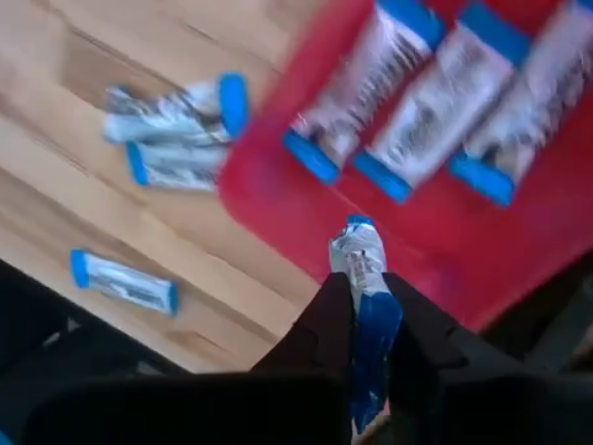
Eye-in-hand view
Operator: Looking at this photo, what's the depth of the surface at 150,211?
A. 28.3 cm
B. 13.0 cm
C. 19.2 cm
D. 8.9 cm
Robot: A. 28.3 cm
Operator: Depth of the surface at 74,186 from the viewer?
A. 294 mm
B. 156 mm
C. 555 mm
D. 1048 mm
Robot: A. 294 mm
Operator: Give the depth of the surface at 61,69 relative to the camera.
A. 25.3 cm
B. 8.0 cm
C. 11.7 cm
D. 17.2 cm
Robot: A. 25.3 cm
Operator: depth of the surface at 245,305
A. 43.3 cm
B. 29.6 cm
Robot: B. 29.6 cm
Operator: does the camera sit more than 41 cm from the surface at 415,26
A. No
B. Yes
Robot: A. No
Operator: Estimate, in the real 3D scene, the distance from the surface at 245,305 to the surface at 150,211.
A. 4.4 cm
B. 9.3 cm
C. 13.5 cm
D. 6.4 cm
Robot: B. 9.3 cm
